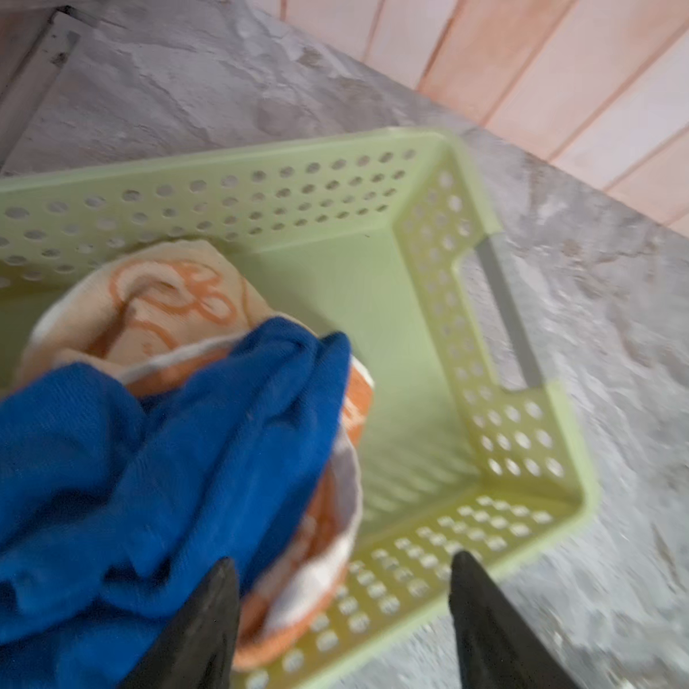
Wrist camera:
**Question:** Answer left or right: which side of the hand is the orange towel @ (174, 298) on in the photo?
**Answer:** Left

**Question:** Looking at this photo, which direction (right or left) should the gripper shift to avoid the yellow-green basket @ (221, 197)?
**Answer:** Right

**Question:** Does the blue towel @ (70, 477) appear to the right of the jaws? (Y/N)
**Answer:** N

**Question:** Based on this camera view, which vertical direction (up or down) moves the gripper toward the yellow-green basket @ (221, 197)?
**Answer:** Up

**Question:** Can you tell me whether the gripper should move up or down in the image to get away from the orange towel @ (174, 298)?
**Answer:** Down

